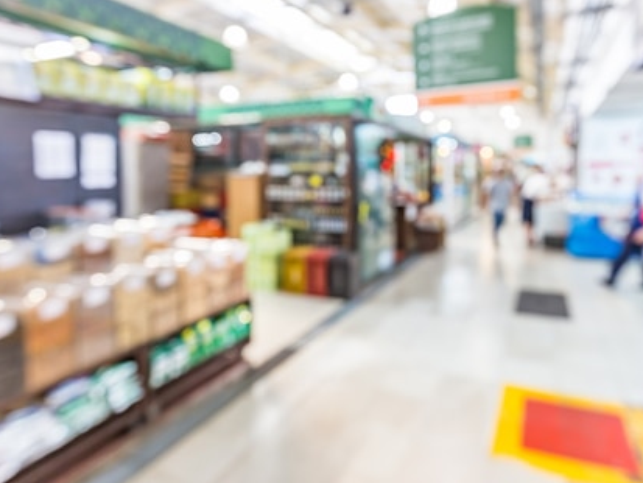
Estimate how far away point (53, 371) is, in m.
2.117
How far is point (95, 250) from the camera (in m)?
2.574
